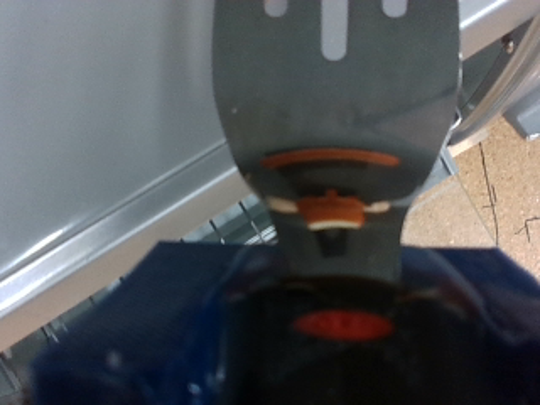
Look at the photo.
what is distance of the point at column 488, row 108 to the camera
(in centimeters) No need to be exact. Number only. 27
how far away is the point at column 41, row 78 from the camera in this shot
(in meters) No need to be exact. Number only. 0.16
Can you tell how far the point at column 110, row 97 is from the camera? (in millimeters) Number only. 159
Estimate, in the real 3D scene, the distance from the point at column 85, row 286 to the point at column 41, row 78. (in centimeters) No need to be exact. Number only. 7
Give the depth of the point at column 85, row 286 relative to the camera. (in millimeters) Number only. 169
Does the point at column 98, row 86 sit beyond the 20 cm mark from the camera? no
